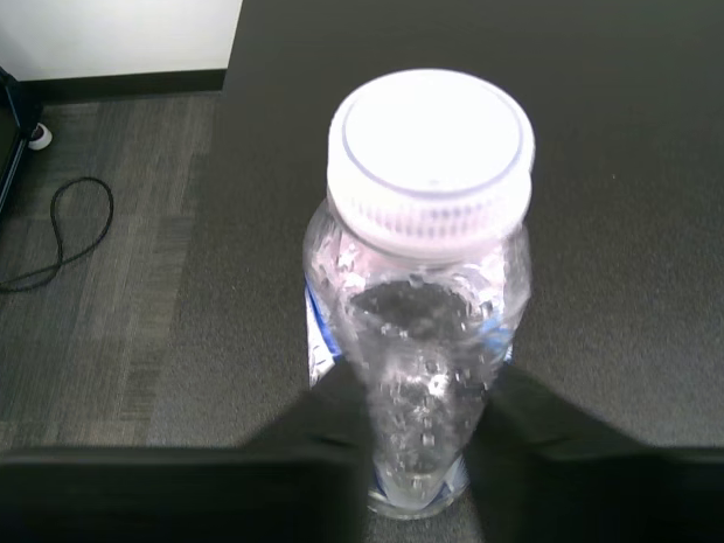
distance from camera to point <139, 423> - 101.5 centimeters.
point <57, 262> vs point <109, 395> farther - Point <57, 262>.
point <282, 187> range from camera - 25.6 centimeters.
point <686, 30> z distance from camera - 28.0 centimeters.
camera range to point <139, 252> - 121.1 centimeters.
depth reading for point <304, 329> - 22.7 centimeters.
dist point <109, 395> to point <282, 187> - 101.7 centimeters.
